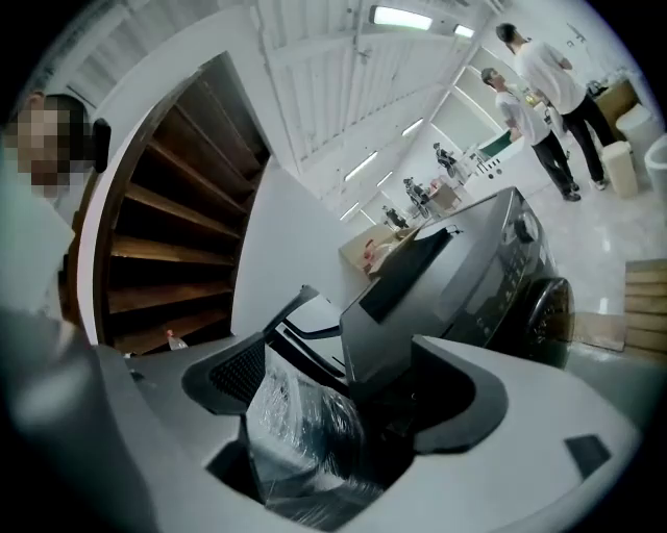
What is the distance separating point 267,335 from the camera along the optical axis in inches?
39.74

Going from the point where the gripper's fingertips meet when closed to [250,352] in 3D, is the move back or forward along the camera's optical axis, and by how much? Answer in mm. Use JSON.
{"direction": "back", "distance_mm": 38}

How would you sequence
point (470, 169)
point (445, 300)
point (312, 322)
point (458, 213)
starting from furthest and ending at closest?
point (470, 169) > point (312, 322) > point (458, 213) > point (445, 300)

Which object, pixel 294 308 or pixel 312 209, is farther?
pixel 312 209

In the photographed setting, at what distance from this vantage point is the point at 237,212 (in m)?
1.370

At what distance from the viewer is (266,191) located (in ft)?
5.236

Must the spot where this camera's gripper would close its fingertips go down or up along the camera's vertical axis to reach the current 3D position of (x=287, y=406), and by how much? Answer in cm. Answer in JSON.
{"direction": "down", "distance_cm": 37.7}

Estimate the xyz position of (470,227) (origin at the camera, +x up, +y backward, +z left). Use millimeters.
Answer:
(92, -326, -345)

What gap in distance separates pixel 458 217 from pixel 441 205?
448.5cm

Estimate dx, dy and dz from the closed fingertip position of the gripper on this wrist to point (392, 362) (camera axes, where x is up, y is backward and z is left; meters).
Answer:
(-0.114, -0.126, -0.103)

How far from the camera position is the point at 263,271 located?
154.0 centimetres

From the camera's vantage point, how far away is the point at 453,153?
4003mm

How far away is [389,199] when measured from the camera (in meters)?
6.410

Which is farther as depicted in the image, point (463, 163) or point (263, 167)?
point (463, 163)

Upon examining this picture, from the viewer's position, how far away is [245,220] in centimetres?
151.6

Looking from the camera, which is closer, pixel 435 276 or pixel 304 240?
pixel 435 276

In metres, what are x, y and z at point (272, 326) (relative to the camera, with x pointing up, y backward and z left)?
(-0.439, -1.018, 0.437)

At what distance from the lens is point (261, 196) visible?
1.579 m

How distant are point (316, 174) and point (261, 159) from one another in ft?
4.714

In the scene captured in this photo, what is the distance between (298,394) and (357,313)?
0.360m

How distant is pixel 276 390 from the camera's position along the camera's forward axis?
40.0cm

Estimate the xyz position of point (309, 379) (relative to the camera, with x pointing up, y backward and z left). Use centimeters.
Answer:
(-51.1, -60.0, 11.5)

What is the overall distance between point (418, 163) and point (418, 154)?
356 mm

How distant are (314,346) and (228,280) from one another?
45.63 inches

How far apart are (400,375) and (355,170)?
3.956 m

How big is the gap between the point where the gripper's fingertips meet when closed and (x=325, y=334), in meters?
1.005

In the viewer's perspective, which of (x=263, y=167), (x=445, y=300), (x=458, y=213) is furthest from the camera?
(x=263, y=167)
